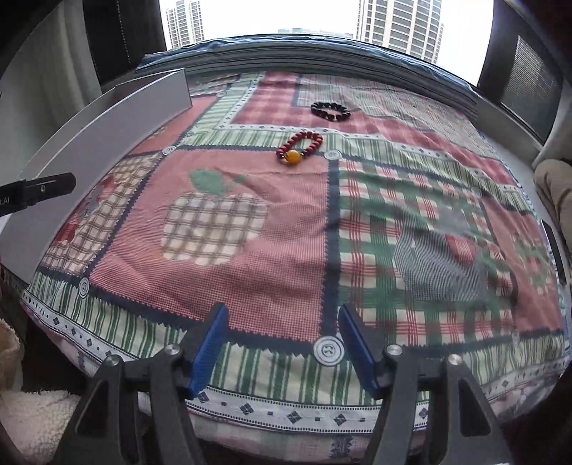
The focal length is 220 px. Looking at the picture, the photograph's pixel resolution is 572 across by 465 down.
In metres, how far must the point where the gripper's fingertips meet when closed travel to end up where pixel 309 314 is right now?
0.04

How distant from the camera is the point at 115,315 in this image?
0.503 feet

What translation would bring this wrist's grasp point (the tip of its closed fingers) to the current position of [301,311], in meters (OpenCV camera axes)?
(0.014, 0.013, 0.035)

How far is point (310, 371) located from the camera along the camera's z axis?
0.14 metres

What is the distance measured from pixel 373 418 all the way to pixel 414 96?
2.281 feet

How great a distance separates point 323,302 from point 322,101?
41.7 cm

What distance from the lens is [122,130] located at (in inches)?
10.50

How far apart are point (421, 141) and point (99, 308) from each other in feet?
1.67

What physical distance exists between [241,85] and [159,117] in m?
0.23

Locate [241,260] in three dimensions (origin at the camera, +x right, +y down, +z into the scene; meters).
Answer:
(-0.034, 0.011, 0.180)

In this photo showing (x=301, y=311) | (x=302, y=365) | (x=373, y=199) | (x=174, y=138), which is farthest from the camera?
(x=174, y=138)

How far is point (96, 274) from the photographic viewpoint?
0.559 ft

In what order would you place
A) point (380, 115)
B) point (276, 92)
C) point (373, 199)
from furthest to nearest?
point (276, 92), point (380, 115), point (373, 199)

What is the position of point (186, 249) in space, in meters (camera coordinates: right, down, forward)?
(-0.091, 0.001, 0.194)

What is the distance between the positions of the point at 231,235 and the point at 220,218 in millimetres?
26

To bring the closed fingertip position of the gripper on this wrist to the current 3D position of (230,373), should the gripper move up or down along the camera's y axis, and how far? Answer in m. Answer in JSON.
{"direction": "down", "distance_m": 0.055}

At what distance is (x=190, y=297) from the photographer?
0.17 m

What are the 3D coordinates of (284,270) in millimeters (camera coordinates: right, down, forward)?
(1, 19, 177)

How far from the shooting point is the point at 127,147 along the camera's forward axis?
295mm

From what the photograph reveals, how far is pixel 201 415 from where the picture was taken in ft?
0.39

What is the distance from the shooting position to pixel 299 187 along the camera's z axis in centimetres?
23.5

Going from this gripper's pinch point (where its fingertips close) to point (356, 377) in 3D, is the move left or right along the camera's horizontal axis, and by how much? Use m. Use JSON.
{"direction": "right", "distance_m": 0.053}

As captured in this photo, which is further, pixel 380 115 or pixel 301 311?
pixel 380 115

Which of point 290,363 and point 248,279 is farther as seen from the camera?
point 248,279

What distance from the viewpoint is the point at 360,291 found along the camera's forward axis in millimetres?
173

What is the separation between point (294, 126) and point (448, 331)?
34.2cm

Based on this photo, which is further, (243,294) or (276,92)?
(276,92)
